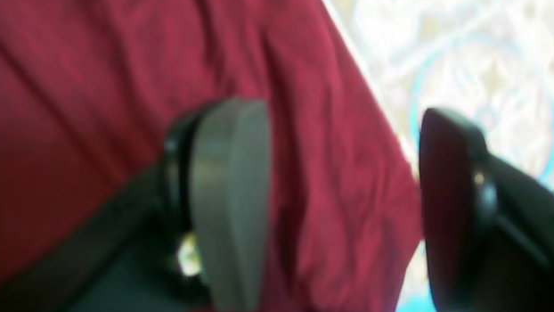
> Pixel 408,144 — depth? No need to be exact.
The depth is 23 cm.
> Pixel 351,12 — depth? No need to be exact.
The depth is 24 cm.
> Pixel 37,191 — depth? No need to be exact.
The depth is 20 cm.
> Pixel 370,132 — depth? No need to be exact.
The depth is 23 cm.
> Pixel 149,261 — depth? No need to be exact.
The depth is 8 cm.
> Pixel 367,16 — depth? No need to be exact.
The depth is 24 cm.
